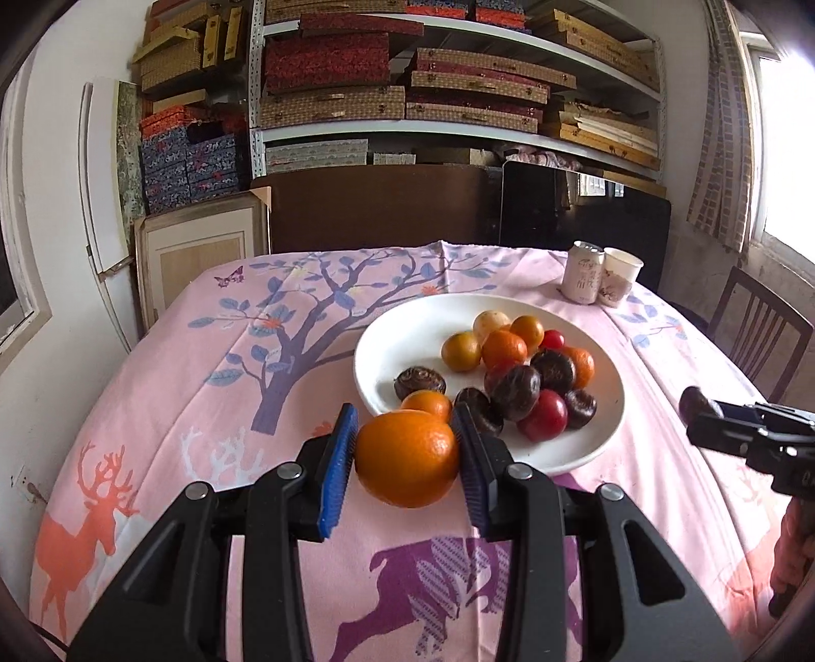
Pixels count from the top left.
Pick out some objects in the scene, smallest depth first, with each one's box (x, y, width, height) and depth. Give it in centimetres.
- small red tomato: [517, 389, 51, 53]; 20.6 cm
- small red tomato: [484, 360, 36, 37]; 24.9 cm
- small red tomato: [540, 329, 25, 21]; 30.5 cm
- pale yellow fruit: [473, 310, 39, 34]; 32.3 cm
- white plate: [354, 294, 270, 181]; 33.8 cm
- paper cup: [597, 247, 47, 61]; 39.4 cm
- beverage can: [561, 241, 44, 64]; 42.7 cm
- wooden picture frame: [135, 191, 135, 139]; 96.3 cm

